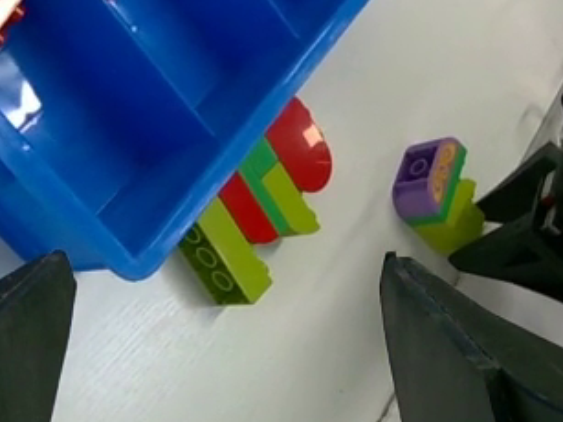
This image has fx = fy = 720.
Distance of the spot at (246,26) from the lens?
About 0.388 metres from the camera.
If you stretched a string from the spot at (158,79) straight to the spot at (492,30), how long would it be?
It's about 0.403 metres.
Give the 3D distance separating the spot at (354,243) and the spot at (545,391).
Close to 0.400 metres.
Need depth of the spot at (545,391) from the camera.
About 0.079 metres.
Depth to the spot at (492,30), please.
I'd say 0.630 metres.
